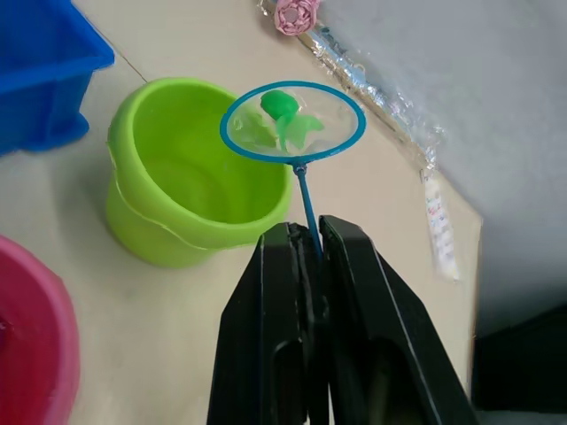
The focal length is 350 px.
distance from point column 63, row 190 to the green toy fish at column 281, row 107 is roughly 6.8 inches
Along the camera's viewing axis, point column 454, row 226 is 23.0 inches out.
Measured from the camera, point column 29, row 90 is 7.8 inches away.
